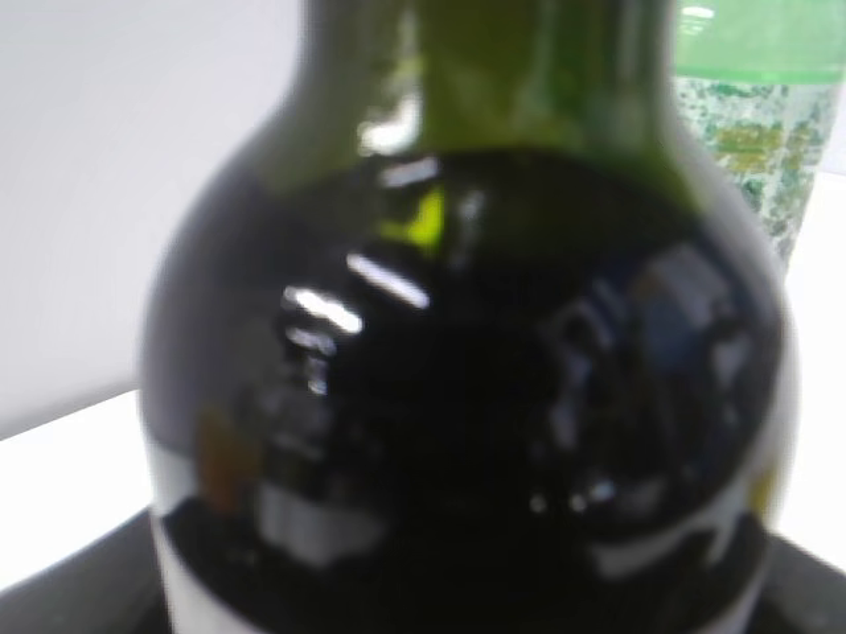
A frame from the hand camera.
Along the hand's own axes, what displacement gets it to the bottle at (759, 62)?
A) right 7 cm, up 7 cm and forward 6 cm B) right 7 cm, down 7 cm and forward 6 cm C) left 7 cm, up 7 cm and forward 6 cm D) left 7 cm, down 7 cm and forward 6 cm
=> A) right 7 cm, up 7 cm and forward 6 cm
